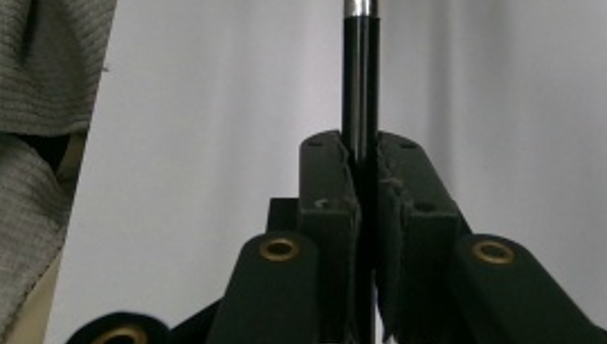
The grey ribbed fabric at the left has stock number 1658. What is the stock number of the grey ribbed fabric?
Stock number 1658

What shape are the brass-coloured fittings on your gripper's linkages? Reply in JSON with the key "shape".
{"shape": "ring"}

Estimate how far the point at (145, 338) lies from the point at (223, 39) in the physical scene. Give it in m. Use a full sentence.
Going straight from the point at (223, 39) to the point at (145, 338) covers 0.164 metres.

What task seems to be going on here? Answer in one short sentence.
You seem to be holding a thin rod-like object over a pale surface, perhaps to move or use it.

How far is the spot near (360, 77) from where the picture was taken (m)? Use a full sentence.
The spot near (360, 77) lies at roughly 0.095 metres from the camera.

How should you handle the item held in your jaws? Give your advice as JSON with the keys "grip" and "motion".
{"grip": "keep the jaws closed firmly enough to stop it slipping, without crushing it", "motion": "move slowly and avoid knocking its far end against anything"}

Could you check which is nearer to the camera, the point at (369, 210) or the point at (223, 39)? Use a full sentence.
Between the point at (369, 210) and the point at (223, 39), the one more in the foreground is the point at (369, 210).

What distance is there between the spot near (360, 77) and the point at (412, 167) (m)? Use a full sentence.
Taking depth into account, the spot near (360, 77) and the point at (412, 167) are 0.020 metres apart.

